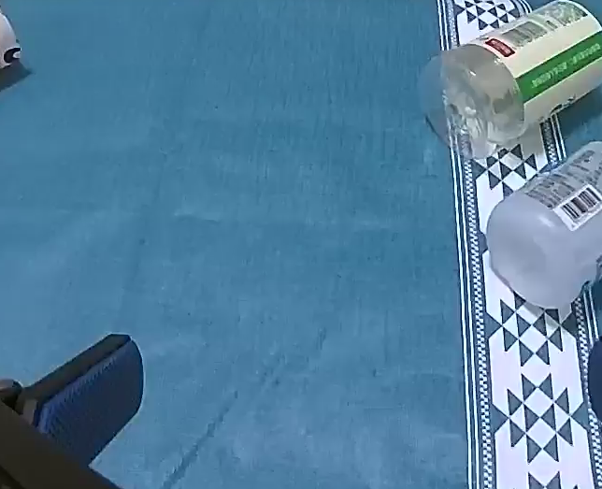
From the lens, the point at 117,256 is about 0.359 metres away.
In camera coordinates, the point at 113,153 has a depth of 0.399 metres.
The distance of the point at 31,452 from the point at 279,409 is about 0.242 metres.
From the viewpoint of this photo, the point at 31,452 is 0.075 metres away.
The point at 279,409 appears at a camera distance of 0.311 metres.
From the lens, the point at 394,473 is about 0.292 metres away.
